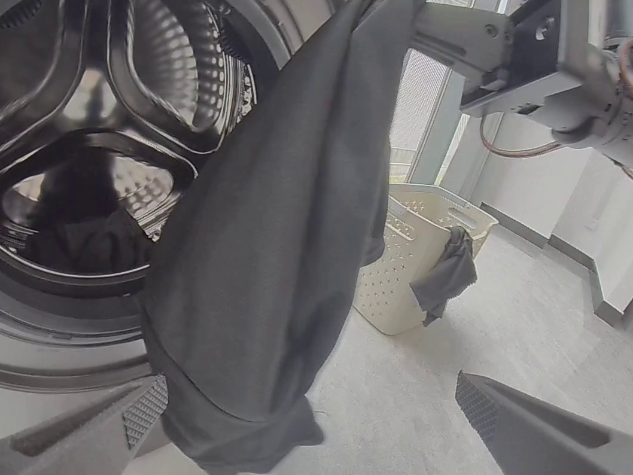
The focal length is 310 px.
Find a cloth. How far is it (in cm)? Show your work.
Location: (455, 270)
Opposite edges: (423, 310), (472, 241)
Size in the image = √((472 − 423)² + (310 − 241)²) = 85 px
Physical size ≈ 19.1 cm
Depth = focal length × physical size / size in the image = 310 × 19.1 / 85 = 69.7 cm
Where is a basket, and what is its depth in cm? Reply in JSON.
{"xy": [410, 219], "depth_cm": 69.3}
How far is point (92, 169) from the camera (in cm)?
43.5
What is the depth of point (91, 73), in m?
0.348
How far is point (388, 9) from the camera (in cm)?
12.1
